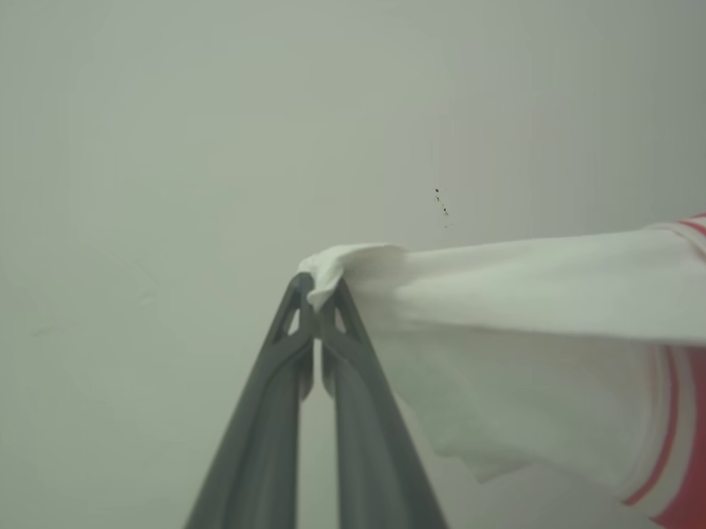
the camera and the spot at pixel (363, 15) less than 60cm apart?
Yep
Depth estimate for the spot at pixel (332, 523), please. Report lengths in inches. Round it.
Roughly 18in.
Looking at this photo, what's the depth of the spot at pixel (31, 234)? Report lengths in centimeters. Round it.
It's 42cm away.
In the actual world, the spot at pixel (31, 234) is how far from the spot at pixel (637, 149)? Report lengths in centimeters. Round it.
Estimated: 73cm.
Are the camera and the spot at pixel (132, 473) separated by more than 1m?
Nope
